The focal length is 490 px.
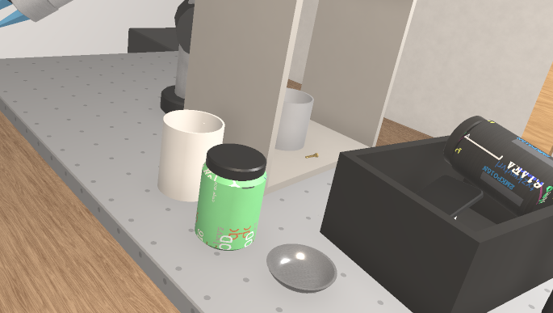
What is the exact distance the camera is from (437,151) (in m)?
0.717

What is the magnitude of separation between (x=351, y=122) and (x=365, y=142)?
0.048 m

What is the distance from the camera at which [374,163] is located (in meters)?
0.640

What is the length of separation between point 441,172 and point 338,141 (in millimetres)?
234

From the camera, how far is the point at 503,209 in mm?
754

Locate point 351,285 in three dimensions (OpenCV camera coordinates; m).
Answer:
(0.087, 0.149, 0.571)

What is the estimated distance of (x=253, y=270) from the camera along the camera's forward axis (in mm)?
563

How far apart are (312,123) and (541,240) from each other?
1.682 feet

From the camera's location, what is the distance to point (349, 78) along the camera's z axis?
93.3 centimetres

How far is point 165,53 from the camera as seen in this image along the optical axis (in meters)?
1.330

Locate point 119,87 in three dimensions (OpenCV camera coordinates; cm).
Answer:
(-33.6, -14.6, 102.6)

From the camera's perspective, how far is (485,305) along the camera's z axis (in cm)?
55.9

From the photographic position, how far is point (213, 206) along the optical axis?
0.558 metres

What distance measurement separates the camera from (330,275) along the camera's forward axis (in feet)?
1.830

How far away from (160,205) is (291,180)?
0.215m

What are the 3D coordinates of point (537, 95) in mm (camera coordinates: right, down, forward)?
(1368, -318, 2605)
